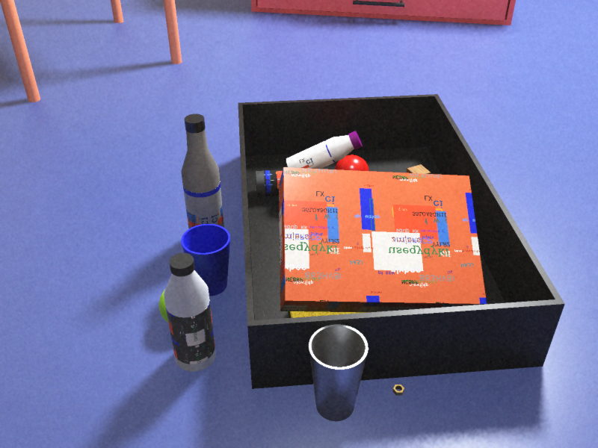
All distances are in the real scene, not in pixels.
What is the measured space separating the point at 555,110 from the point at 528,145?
0.191 meters

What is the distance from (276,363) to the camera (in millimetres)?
818

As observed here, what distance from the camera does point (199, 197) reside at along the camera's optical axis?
1013mm

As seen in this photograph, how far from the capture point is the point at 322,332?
77.9cm

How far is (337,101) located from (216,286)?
0.485 metres

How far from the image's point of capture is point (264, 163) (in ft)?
4.225

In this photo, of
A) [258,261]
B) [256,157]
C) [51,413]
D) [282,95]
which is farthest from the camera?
[282,95]

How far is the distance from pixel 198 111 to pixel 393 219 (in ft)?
2.479

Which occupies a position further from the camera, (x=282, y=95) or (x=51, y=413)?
(x=282, y=95)

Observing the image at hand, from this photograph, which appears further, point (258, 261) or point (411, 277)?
point (258, 261)

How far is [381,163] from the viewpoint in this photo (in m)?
1.288

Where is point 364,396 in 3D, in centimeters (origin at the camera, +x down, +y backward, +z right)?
(22.6, -83.6, 8.6)

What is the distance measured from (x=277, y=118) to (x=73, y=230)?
0.443 meters

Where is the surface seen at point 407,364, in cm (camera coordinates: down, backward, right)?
(18.7, -84.5, 14.5)

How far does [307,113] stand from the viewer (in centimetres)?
126.7

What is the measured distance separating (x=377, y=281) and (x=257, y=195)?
0.413m

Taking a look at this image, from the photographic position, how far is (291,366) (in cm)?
82.5

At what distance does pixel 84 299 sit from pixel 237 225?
0.291 meters

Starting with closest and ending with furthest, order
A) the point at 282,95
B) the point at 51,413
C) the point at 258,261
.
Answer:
the point at 51,413 < the point at 258,261 < the point at 282,95

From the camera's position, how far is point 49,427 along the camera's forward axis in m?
0.798

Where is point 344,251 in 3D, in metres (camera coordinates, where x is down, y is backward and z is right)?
(0.036, -0.835, 0.060)

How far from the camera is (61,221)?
1139 millimetres
